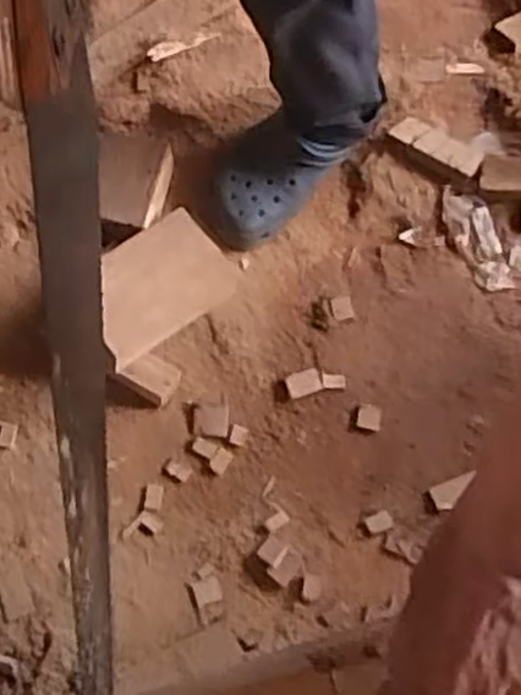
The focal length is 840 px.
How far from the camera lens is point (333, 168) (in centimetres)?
106.6

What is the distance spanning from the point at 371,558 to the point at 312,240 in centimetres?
38.1

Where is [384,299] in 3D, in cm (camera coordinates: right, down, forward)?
(14.7, -6.0, 103.1)

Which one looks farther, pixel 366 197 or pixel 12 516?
pixel 366 197

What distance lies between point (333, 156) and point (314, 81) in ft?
0.522

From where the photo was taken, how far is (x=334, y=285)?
1035mm

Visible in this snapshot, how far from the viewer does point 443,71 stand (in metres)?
1.128

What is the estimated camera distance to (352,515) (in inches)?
37.74

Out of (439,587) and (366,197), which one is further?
(366,197)

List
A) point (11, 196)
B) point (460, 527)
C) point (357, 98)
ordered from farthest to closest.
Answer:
point (11, 196) > point (357, 98) > point (460, 527)

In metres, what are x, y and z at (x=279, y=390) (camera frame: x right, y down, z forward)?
(0.020, 0.049, 0.995)

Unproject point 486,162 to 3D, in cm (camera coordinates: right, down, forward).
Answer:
(28.2, -23.6, 108.1)

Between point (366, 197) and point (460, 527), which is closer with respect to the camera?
point (460, 527)

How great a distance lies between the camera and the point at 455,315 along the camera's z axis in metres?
1.026

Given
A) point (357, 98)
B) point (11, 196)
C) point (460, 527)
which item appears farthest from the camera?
point (11, 196)

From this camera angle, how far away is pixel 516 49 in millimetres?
1134

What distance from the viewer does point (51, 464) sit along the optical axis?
942mm

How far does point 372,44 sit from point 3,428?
59.4cm

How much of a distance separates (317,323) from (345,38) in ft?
1.124

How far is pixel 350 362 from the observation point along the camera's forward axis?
1009mm

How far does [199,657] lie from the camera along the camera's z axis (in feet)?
2.942

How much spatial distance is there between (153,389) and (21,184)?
1.030 ft

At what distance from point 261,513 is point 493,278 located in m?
0.400
